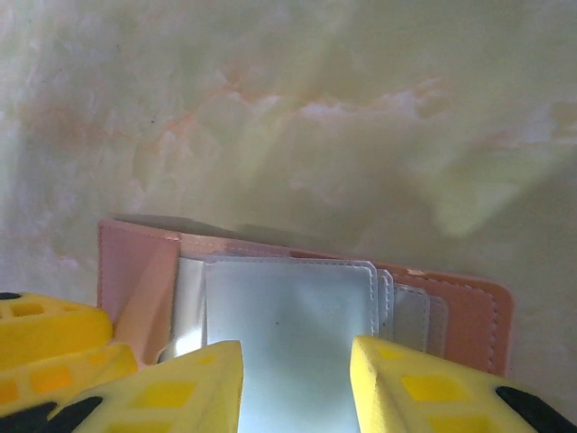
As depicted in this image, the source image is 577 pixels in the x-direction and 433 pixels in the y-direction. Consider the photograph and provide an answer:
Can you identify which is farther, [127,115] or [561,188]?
[127,115]

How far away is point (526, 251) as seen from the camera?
0.078 metres

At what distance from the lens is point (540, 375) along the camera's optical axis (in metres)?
0.077

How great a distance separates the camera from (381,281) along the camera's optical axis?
0.094 m

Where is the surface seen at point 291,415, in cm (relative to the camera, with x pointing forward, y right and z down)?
(10.3, 0.0, 5.9)

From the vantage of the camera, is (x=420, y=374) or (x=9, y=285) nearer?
(x=420, y=374)

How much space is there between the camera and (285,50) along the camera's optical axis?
111mm

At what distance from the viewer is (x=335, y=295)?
0.097 m

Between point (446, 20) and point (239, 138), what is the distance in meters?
0.070

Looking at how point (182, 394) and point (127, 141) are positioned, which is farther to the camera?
point (127, 141)

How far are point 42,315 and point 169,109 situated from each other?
93 mm

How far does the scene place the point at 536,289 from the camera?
7.7 centimetres

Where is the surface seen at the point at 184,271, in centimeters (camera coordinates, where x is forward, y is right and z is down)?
(13.4, -4.1, 2.1)

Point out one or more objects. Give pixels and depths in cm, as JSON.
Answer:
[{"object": "card holder", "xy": [469, 311], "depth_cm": 8.4}]

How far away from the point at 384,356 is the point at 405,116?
6.0 centimetres

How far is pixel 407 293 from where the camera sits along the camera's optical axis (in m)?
0.092

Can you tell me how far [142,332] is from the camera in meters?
0.146

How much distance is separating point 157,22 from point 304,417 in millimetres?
155
